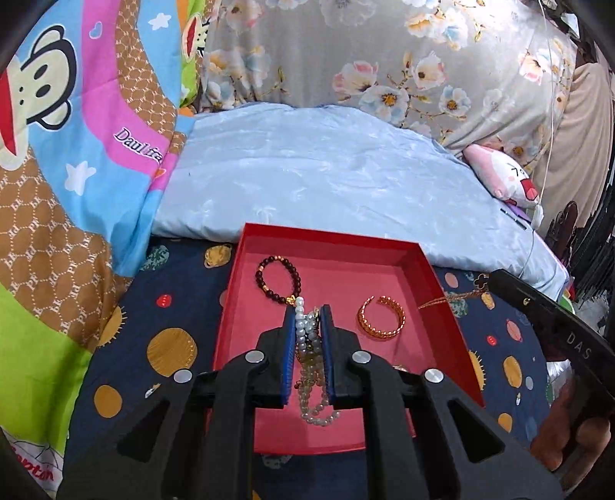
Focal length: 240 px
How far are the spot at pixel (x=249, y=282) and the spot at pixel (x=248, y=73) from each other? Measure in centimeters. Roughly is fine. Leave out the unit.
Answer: 92
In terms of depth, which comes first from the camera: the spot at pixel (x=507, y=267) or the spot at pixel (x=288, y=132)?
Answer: spot at pixel (x=507, y=267)
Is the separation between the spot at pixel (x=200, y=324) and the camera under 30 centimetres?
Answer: yes
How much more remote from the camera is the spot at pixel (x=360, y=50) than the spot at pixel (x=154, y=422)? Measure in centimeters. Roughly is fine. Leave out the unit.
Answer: 62
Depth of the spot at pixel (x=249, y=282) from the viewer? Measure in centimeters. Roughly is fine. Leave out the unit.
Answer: 27
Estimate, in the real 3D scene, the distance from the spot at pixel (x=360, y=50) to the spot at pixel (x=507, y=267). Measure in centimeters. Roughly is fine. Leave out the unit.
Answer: 90
